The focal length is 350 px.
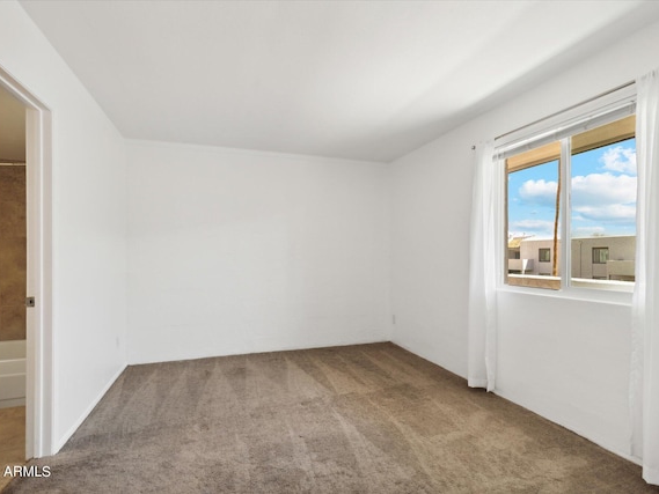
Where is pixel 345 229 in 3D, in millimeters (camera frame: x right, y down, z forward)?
(237, -248, 4976)

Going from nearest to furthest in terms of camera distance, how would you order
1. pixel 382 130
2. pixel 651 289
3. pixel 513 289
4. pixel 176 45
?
pixel 651 289 < pixel 176 45 < pixel 513 289 < pixel 382 130

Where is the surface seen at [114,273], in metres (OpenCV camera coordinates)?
(-2.20, 0.27, 3.59)

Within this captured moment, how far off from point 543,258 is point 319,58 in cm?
240

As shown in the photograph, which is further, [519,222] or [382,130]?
[382,130]

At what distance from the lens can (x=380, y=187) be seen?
5141mm

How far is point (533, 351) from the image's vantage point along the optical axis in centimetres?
279

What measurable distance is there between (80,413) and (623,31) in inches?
178

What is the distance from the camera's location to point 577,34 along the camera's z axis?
2.07 meters

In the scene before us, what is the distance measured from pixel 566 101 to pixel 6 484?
14.1 ft

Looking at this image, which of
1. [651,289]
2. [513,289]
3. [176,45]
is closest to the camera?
[651,289]

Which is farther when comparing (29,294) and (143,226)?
(143,226)

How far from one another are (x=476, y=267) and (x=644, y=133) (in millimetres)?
1565

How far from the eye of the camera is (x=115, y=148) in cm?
369

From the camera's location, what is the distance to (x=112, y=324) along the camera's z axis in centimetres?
353

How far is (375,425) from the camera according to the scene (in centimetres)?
260

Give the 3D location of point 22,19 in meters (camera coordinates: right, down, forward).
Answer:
(-1.64, -1.22, 1.90)

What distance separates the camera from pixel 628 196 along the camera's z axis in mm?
2276

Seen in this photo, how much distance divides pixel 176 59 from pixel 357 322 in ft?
12.4

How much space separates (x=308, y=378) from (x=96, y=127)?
3.07 m

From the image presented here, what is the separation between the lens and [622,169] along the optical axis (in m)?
2.31

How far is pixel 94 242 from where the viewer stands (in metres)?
3.00

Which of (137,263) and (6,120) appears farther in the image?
(137,263)
